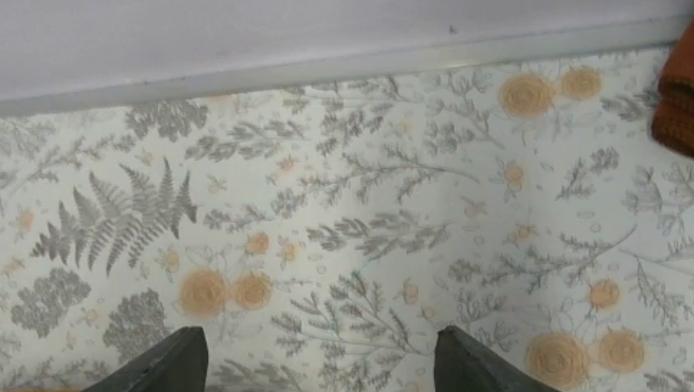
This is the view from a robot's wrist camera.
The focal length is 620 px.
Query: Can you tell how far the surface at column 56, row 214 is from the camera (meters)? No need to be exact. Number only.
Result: 0.54
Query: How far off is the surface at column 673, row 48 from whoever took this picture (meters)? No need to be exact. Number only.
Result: 0.48
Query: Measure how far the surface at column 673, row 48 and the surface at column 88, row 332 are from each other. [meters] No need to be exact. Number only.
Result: 0.50
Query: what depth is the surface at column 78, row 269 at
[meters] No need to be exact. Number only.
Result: 0.51
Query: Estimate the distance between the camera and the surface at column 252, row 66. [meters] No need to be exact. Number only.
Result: 0.55
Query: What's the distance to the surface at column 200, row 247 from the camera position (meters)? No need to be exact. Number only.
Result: 0.49
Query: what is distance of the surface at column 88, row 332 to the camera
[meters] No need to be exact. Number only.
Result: 0.48
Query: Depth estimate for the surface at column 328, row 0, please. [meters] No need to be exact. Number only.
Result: 0.48
